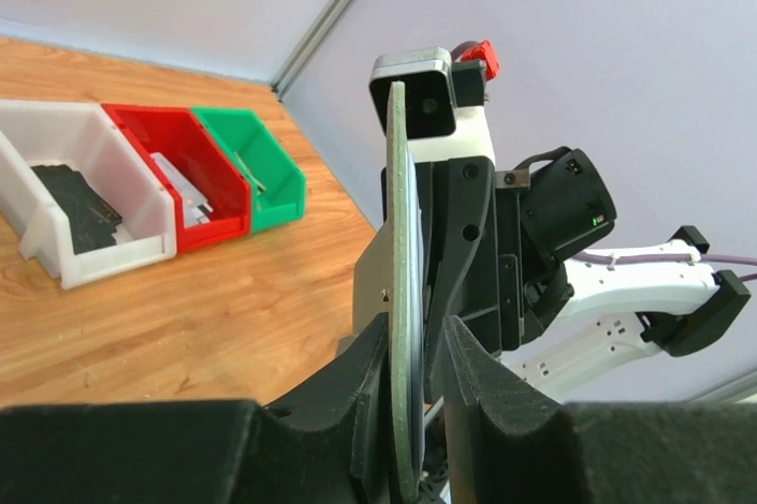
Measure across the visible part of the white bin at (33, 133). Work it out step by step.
Physical span ≈ 13.6 cm
Opposite edges: (9, 223), (123, 136)
Span in the image = √((123 - 9)² + (223 - 136)²) = 143 px
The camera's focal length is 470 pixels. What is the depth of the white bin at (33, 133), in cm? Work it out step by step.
Distance from the camera = focal length × physical span / span in the image = 470 × 13.6 / 143 = 44.7 cm
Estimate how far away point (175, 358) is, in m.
0.48
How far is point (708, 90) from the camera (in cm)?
70.9
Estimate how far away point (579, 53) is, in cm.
77.7
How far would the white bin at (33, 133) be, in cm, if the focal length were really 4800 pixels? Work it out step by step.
Distance from the camera = focal length × physical span / span in the image = 4800 × 13.6 / 143 = 456.5 cm
